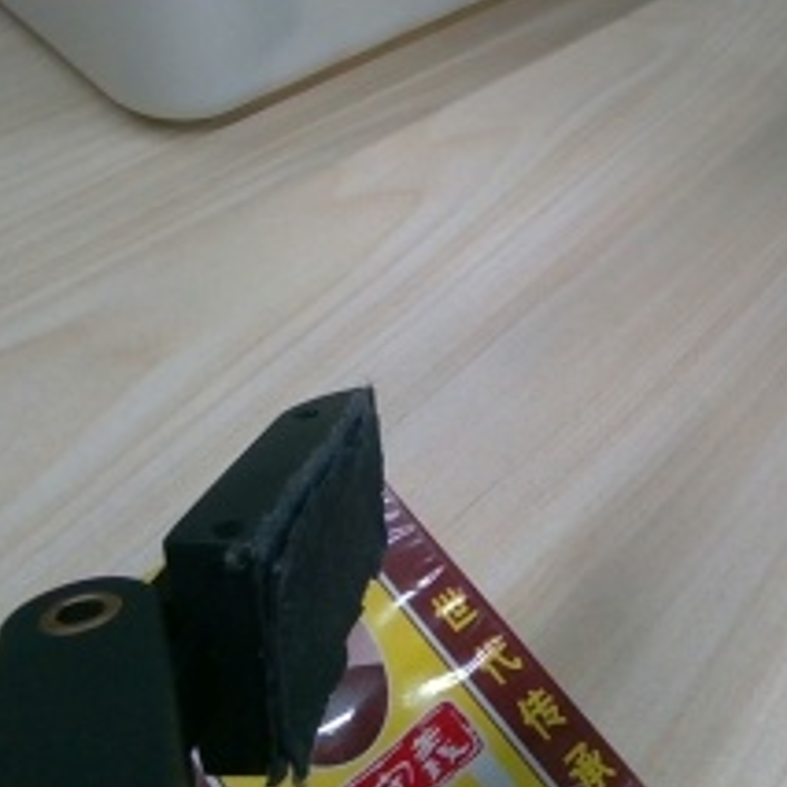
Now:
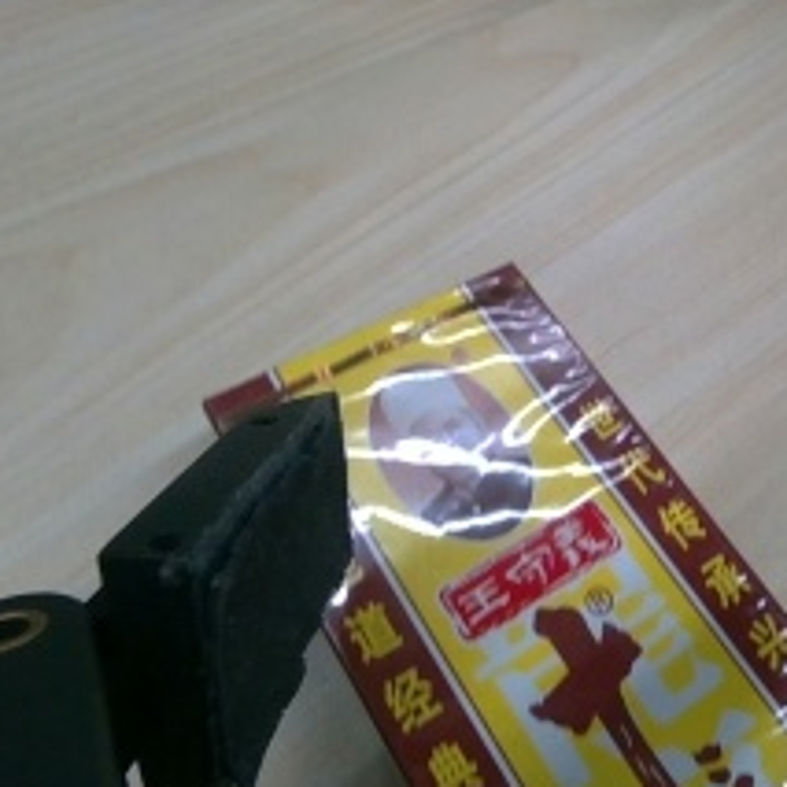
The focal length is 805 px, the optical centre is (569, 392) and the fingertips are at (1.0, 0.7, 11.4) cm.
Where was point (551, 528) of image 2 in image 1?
[408, 740]
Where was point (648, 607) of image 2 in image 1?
out of view
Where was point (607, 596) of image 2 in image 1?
out of view
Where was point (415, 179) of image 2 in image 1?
[258, 341]
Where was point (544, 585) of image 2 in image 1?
out of view
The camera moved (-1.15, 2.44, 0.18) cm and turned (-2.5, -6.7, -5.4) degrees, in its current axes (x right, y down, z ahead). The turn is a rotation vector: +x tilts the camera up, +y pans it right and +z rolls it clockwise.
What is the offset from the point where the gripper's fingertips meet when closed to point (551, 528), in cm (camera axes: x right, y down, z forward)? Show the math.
Same point in image 1: (408, 740)
Lens distortion: small
With the camera's turn undone = (408, 740) rotated by (2.5, 6.7, 5.4) degrees = (477, 682)
Shift in y = 682 - 528 = 154 px
Pixels from centre = 682 - 392 = 290 px
Depth = (focal length · move down - pixels from centre · move ahead) / shift = (805 · 2.44 - 290 · 0.18) / 154 = (1964.2 - 52.2) / 154 = 1912 / 154 = 12.4 cm
Right of the camera = (x - centre x) · depth / focal length = (551 - 569) · 12.4 / 805 = -0.3 cm
Down from the camera = (y - centre y) · depth / focal length = (528 - 392) · 12.4 / 805 = 2.1 cm
From the fingertips = (right, down, depth) - fingertips = (-0.3, 2.1, 12.4) - (1.0, 0.7, 11.4) = (-1.3, 1.4, 1.0) cm
Would closing now pinch that exact spot? maybe
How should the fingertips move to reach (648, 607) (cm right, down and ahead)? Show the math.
Same point in image 1: out of view, so can't triangulate
Estimated depth ≈ 11.9 cm
Right of the camera = (x - centre x) · depth / focal length = (648 - 569) · 11.9 / 805 = 1.2 cm
Down from the camera = (y - centre y) · depth / focal length = (607 - 392) · 11.9 / 805 = 3.2 cm
From the fingertips = (right, down, depth) - fingertips = (1.2, 3.2, 11.9) - (1.0, 0.7, 11.4) = (0.2, 2.5, 0.5) cm
Would closing now pinch that exact spot? no
